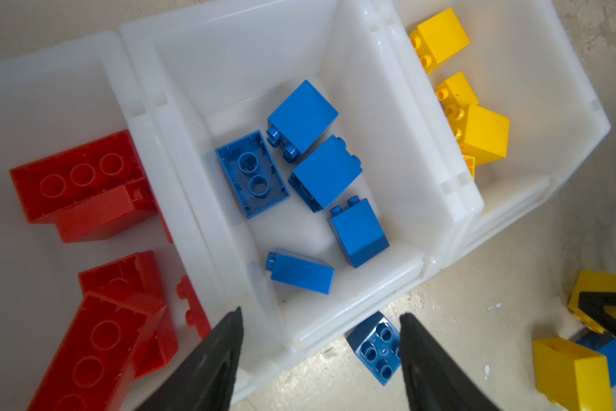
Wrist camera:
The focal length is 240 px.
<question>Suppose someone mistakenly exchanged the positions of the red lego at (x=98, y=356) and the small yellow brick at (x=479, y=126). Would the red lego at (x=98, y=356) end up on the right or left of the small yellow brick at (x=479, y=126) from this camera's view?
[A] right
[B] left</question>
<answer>[A]</answer>
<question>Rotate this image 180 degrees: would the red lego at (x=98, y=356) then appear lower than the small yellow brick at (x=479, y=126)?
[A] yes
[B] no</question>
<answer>[B]</answer>
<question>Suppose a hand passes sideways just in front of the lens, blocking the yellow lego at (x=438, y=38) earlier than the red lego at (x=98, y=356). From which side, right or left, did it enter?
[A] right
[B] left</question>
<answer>[A]</answer>
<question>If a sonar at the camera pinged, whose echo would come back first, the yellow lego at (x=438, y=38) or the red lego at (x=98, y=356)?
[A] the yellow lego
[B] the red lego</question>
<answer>[B]</answer>
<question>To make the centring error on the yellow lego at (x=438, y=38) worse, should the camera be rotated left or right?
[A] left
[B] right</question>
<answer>[A]</answer>
